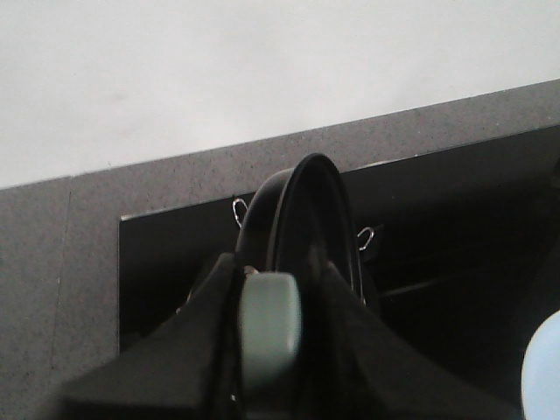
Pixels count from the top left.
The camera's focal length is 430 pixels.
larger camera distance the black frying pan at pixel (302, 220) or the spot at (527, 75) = The spot at (527, 75)
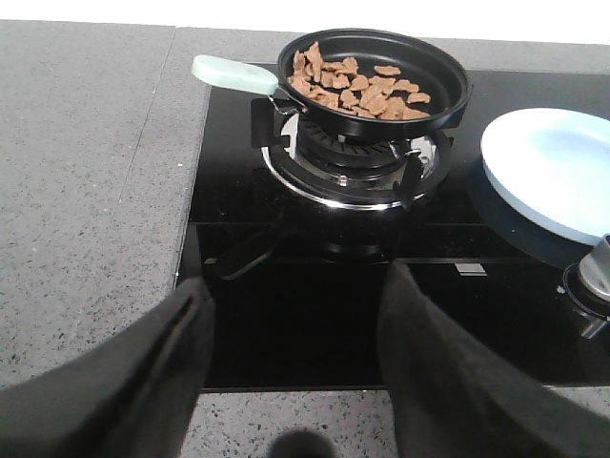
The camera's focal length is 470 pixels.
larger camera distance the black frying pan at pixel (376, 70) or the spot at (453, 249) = The black frying pan at pixel (376, 70)
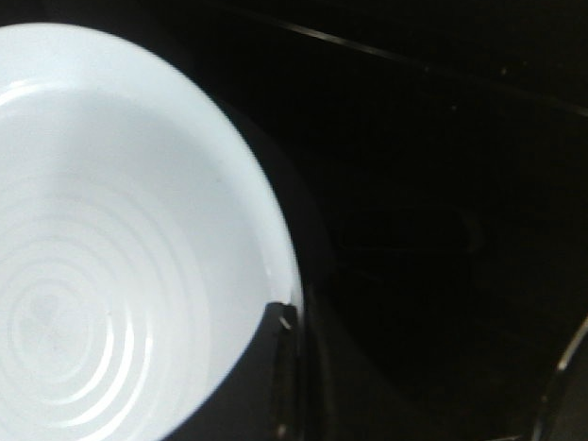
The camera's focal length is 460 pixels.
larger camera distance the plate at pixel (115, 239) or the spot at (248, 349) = The plate at pixel (115, 239)
